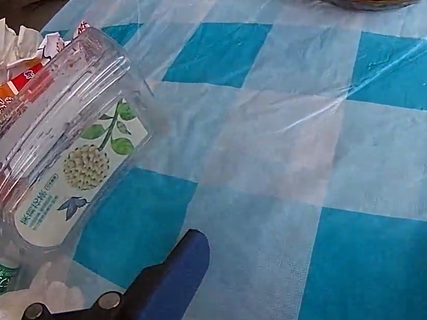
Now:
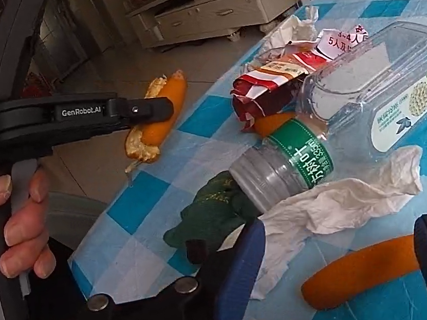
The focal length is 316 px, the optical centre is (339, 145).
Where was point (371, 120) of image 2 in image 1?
[13, 225]
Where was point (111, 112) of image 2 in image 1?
out of view
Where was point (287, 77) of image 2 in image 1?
out of view
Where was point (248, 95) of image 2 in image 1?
out of view
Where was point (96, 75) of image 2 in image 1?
out of view
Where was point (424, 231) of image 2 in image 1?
on the gripper
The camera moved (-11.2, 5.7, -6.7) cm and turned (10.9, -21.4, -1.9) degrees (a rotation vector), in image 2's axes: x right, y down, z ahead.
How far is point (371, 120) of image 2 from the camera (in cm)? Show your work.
Match in image 1: (13, 225)
Lens distortion: too large to triangulate
Depth by eye ~ 17.1 cm
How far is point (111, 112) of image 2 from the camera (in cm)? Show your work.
Match in image 1: out of view, so can't triangulate
Depth by eye ~ 14.7 cm
